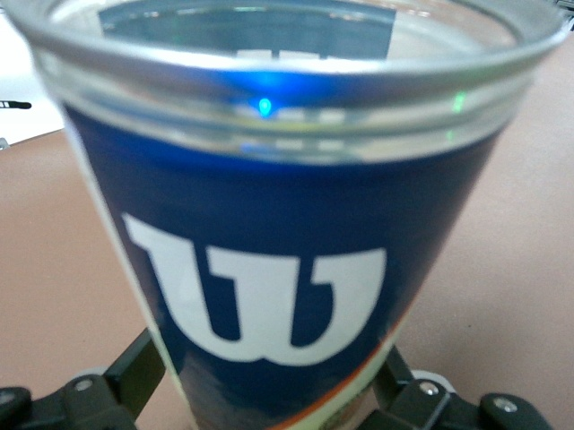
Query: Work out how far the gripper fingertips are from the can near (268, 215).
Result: 0.066 m
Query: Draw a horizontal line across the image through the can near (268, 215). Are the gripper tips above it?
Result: no
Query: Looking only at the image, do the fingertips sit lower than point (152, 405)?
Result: no
